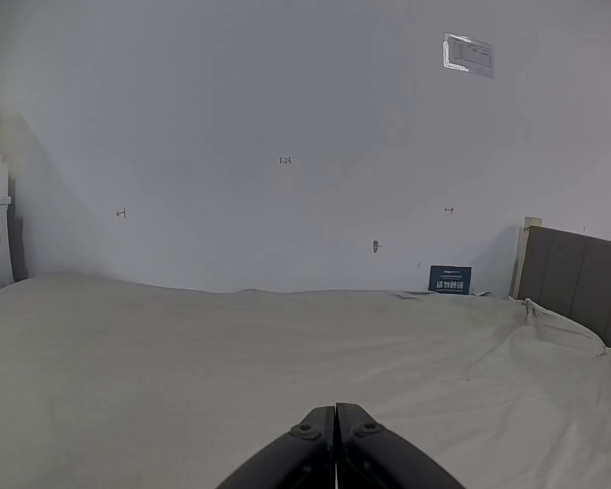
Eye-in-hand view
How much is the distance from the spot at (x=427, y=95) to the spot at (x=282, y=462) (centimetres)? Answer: In the real scene, the spot at (x=427, y=95) and the spot at (x=282, y=462) are separated by 124.1 cm, point to point.
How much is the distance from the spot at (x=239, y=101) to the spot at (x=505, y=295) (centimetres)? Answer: In the real scene, the spot at (x=239, y=101) and the spot at (x=505, y=295) are separated by 129.6 cm, point to point.
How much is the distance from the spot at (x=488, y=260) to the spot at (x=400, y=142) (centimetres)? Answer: In the real scene, the spot at (x=488, y=260) and the spot at (x=400, y=142) are separated by 58.2 cm, point to point.
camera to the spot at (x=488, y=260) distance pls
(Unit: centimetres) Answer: From the viewpoint of this photo, the spot at (x=488, y=260) is 113.7 cm away.
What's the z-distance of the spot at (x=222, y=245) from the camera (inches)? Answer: Seen from the camera, the spot at (x=222, y=245) lies at a depth of 45.0 in.
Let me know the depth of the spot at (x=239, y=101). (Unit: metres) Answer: From the viewpoint of this photo, the spot at (x=239, y=101) is 1.064 m away.
